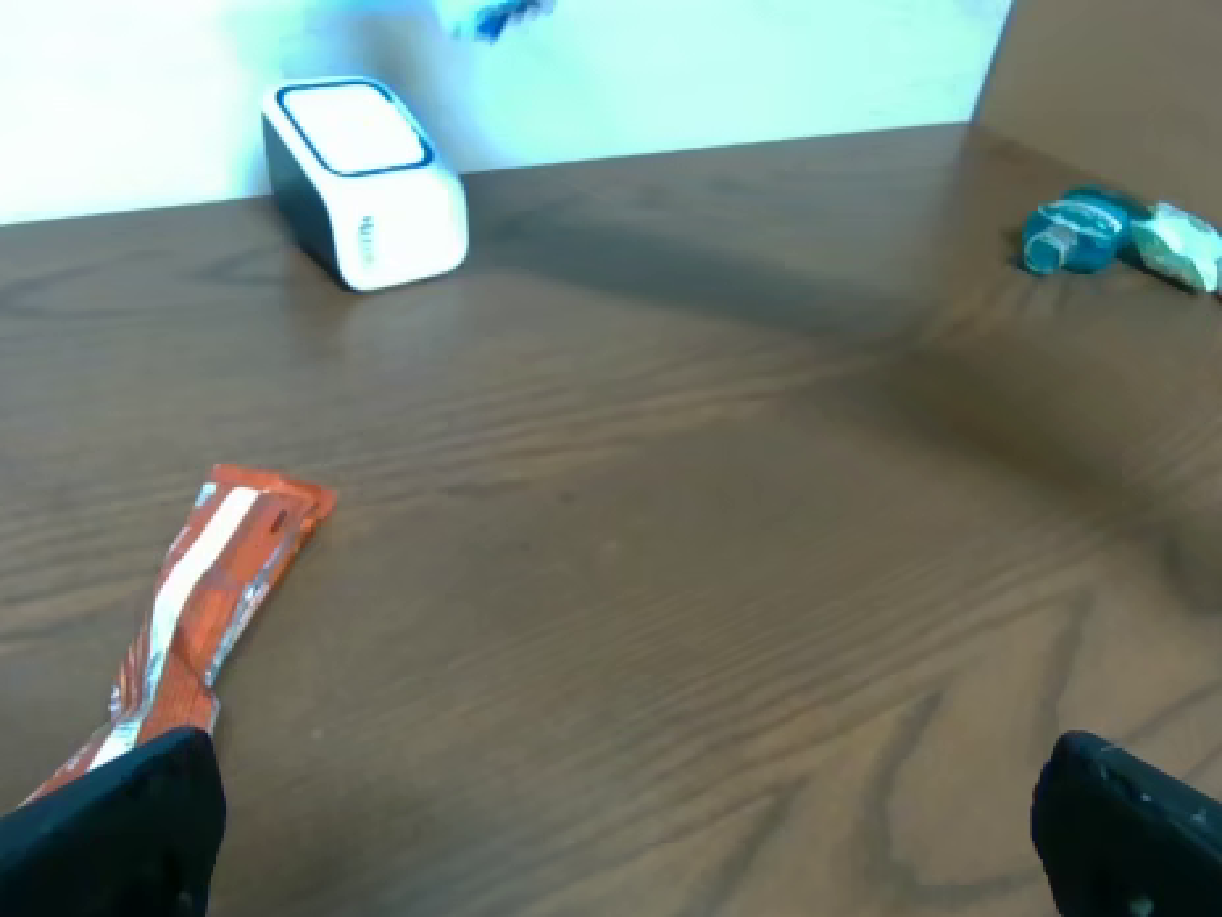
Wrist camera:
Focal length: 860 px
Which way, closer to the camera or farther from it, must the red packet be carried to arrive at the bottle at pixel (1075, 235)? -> farther
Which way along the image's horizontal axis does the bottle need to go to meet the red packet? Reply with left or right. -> left
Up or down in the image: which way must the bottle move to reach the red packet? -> down
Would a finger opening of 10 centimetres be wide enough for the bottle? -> yes
